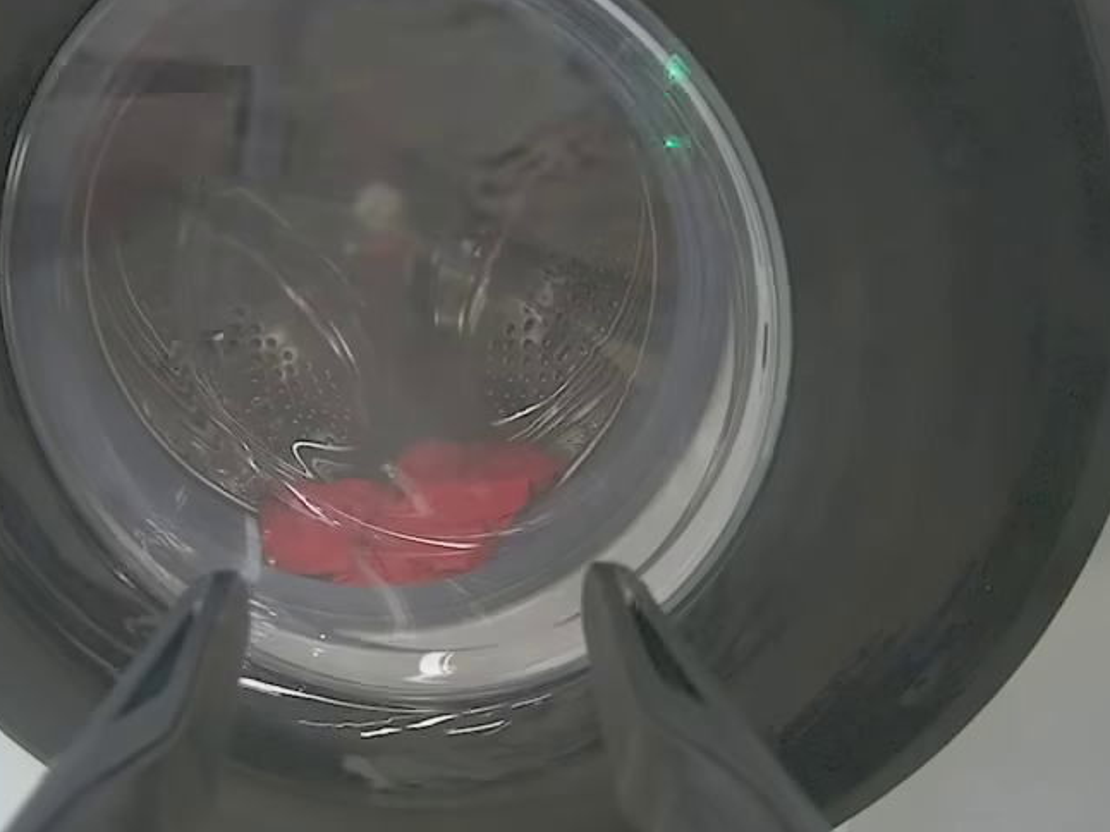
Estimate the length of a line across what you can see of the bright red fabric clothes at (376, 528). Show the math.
True size ≈ 15.9 cm
Endpoints: (271, 564), (553, 470)
Apparent size = √((553 − 271)² + (564 − 470)²) = 297 px
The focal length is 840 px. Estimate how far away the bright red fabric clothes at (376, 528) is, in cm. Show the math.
Depth = focal length × true size ÷ apparent size = 840 × 15.9 ÷ 297 = 45.0 cm
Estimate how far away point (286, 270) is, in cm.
39.2
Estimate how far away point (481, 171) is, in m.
0.368
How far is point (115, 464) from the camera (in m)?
0.406
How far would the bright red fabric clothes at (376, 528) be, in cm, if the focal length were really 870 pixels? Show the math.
Depth = focal length × true size ÷ apparent size = 870 × 15.9 ÷ 297 = 46.6 cm
